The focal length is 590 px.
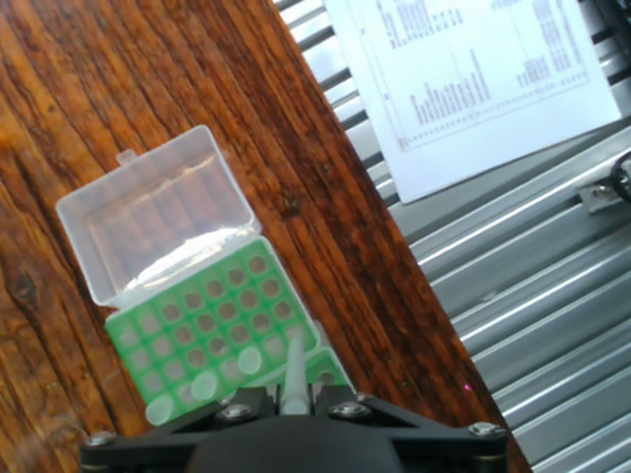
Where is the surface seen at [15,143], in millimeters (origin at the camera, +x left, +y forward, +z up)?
(266, 524, 82)

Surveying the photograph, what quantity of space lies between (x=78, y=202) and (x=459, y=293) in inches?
13.27

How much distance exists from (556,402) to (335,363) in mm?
265

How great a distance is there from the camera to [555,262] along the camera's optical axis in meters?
0.55

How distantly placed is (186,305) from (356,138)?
9.06 inches

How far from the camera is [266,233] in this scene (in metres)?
0.54

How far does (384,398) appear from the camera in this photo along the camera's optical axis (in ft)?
1.78

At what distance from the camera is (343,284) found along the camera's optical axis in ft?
1.78

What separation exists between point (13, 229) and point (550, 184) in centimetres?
48.5

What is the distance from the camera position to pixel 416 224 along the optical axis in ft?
1.78

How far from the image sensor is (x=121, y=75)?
1.723 feet

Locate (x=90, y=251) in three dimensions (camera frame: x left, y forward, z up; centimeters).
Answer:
(17.0, 44.5, -1.1)

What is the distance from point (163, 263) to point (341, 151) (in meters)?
0.19

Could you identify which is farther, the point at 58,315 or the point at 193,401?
the point at 58,315

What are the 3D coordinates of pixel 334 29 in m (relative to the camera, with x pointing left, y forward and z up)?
(-0.017, 0.532, 0.186)

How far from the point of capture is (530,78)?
0.54 metres

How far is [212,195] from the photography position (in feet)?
1.75

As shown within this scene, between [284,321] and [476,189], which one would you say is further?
[476,189]

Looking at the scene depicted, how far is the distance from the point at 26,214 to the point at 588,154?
509 millimetres

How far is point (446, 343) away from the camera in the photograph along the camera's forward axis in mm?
549

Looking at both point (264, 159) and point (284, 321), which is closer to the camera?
point (284, 321)
